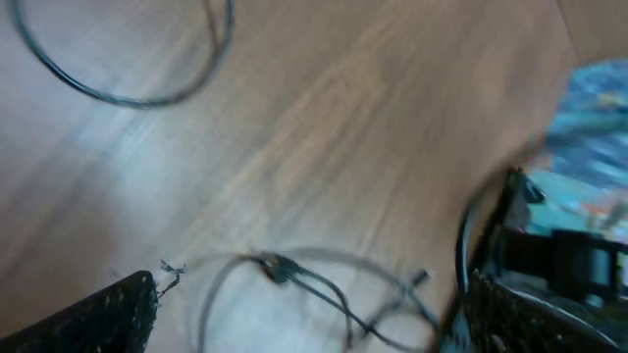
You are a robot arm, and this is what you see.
From this vantage point, how far off is point (177, 122)? Tell me briefly.
I'd say 264 mm.

From this vantage point, how far off is point (545, 28)? Tell me briefly.
I'd say 645 mm.

From this vantage point, how far off is point (436, 32)? Tell me briefly.
I'd say 452 mm.

From this vantage point, how far off is point (425, 141)? Tell me briefly.
I'd say 436 mm.

From this vantage point, how far off is point (107, 105)? Tell me briefly.
I'd say 237 mm.

From this vantage point, how far off is point (195, 233)? Tell me briefly.
I'd say 272 mm.

